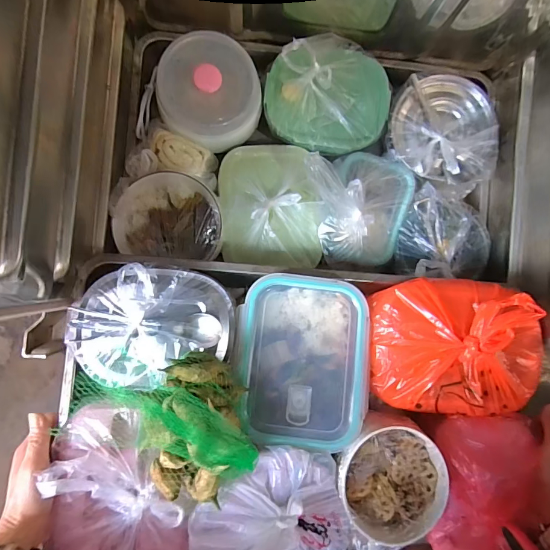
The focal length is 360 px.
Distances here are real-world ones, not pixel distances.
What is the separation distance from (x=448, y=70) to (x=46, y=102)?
1.870 feet

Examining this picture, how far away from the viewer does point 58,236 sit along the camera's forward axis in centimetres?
38.1

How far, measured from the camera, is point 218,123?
0.526 m

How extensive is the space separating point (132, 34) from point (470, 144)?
1.750 ft

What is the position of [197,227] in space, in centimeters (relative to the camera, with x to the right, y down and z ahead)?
(-11.0, -6.7, 50.9)

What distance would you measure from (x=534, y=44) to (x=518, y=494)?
22.93 inches

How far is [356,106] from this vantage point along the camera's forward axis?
1.757 ft

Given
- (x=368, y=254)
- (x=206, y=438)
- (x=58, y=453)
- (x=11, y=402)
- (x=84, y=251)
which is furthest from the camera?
(x=11, y=402)

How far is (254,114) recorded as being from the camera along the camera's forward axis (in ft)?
1.742

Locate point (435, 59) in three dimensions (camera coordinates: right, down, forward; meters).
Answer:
(0.258, -0.346, 0.575)

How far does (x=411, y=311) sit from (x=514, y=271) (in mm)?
202

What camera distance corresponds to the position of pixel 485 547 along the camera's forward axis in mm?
413

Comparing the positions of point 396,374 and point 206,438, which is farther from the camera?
point 396,374

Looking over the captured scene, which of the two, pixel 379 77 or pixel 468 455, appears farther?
pixel 379 77

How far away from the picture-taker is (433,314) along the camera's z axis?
41.3cm

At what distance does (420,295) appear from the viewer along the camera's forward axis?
0.426 metres

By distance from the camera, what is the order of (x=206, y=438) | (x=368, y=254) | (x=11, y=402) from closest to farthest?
(x=206, y=438)
(x=368, y=254)
(x=11, y=402)

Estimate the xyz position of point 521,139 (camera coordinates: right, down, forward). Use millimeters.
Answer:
(353, -194, 512)

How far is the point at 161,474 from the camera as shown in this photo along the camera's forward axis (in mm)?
333

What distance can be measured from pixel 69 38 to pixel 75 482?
446 millimetres

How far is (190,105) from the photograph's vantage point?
0.508 metres

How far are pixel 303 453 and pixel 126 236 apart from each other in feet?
1.221
